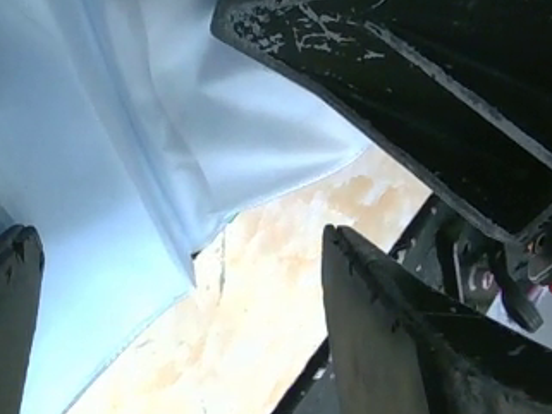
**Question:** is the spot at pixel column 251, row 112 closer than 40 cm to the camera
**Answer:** Yes

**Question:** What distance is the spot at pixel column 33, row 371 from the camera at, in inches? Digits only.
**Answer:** 6.2

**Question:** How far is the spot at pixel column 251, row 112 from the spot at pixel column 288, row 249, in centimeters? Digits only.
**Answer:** 7.4

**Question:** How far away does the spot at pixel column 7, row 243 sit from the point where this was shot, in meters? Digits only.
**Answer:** 0.128

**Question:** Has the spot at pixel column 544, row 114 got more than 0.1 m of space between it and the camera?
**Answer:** Yes

